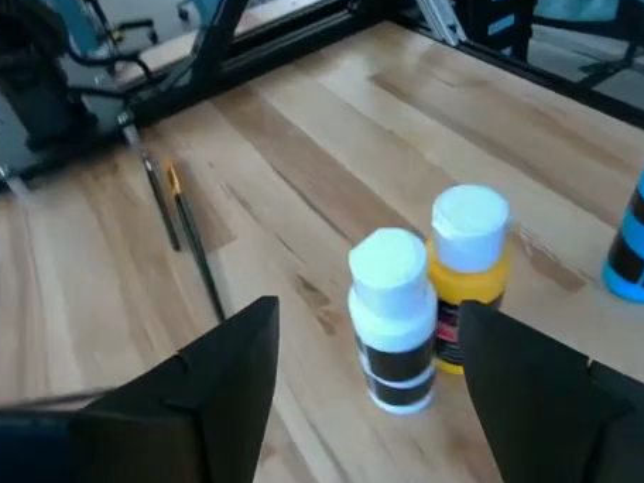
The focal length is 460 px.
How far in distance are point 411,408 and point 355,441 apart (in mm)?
31

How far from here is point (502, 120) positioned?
0.359 metres

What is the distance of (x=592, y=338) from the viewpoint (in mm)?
225

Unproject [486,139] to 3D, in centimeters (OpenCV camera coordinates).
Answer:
(12.6, -7.8, 34.7)

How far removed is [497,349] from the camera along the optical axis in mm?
84

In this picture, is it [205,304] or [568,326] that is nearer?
[568,326]

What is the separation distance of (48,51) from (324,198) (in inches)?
10.23

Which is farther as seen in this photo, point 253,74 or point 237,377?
point 253,74

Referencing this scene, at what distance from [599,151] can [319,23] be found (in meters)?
0.326

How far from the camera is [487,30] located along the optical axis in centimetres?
58.7

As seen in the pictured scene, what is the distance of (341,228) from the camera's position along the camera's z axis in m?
0.310

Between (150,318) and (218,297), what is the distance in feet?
0.146

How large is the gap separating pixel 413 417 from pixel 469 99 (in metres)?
0.279

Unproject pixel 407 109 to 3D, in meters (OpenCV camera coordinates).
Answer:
(0.074, -0.113, 0.393)

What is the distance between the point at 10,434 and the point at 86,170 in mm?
434

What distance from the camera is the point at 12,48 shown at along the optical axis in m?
0.358

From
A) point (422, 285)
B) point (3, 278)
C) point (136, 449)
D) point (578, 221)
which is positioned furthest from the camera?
point (3, 278)

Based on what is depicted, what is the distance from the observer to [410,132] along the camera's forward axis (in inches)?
14.56

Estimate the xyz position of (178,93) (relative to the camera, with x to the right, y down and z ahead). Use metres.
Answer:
(-0.140, -0.144, 0.450)

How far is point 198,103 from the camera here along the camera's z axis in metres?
0.466

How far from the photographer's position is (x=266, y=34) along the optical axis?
0.504 metres

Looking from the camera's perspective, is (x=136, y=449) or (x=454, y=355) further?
(x=454, y=355)

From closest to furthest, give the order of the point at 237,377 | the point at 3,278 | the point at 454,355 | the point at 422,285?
the point at 237,377 < the point at 422,285 < the point at 454,355 < the point at 3,278
